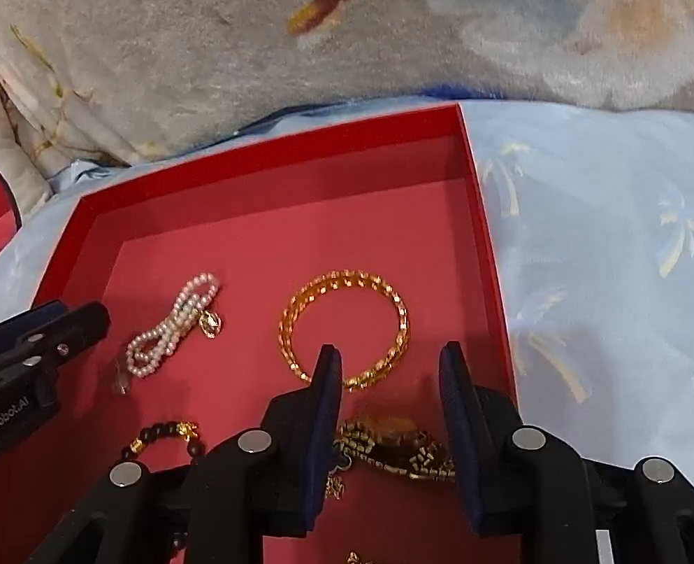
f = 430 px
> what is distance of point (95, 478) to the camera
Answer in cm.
18.6
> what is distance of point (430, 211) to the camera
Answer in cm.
21.2
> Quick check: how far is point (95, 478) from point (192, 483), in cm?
17.1
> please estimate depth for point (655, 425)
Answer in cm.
12.5
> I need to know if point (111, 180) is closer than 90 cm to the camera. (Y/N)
Y
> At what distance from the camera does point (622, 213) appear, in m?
0.171
